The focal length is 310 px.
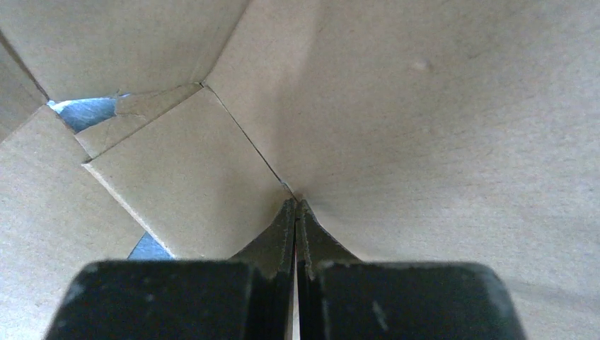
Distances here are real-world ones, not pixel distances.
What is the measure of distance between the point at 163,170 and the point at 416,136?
0.321 feet

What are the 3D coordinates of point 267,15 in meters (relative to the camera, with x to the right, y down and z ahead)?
(-0.011, -0.053, 0.104)

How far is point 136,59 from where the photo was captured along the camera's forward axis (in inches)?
4.06

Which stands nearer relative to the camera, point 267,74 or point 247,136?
point 267,74

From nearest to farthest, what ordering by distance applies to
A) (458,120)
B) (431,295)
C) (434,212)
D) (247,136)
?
(431,295), (458,120), (434,212), (247,136)

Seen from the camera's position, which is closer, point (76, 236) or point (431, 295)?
point (431, 295)

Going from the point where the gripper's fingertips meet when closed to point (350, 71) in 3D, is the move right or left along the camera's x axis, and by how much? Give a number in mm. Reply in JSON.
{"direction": "right", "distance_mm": 18}

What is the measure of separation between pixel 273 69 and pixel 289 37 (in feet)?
0.05

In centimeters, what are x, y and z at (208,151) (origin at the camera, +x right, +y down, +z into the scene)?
(-4.0, -0.8, 13.6)

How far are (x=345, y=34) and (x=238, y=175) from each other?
78 mm

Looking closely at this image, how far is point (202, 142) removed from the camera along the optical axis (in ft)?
0.44

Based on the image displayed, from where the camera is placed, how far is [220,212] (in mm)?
134

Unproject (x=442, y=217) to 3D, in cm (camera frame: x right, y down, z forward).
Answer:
(5.3, 1.7, 11.1)

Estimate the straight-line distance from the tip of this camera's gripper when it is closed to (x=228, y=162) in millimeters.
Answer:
38

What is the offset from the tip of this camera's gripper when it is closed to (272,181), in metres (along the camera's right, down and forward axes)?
(-0.011, -0.012, 0.001)

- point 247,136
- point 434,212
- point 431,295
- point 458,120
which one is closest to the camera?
point 431,295

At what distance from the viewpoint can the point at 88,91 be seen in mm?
107

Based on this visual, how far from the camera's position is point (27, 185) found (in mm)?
108

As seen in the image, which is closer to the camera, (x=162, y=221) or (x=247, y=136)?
(x=162, y=221)

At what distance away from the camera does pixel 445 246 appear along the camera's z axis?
0.388 ft

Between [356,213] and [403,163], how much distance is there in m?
0.04

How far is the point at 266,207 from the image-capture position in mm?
147

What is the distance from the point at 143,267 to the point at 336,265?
0.071ft

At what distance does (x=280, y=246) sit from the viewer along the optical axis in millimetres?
89

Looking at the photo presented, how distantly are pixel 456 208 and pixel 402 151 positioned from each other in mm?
28

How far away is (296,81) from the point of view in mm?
113
